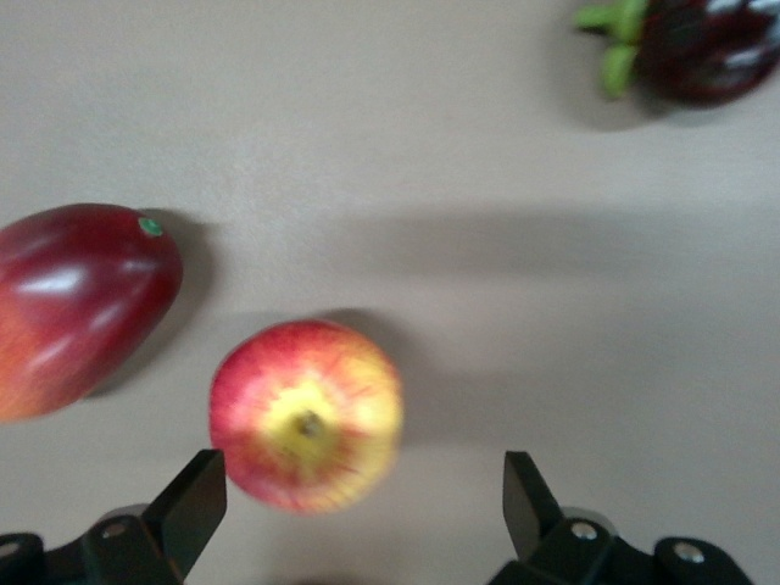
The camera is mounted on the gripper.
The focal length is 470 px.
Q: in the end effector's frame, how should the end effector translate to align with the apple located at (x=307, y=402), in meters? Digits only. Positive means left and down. [0.020, -0.025]
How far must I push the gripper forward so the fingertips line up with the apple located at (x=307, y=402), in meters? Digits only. 0.005
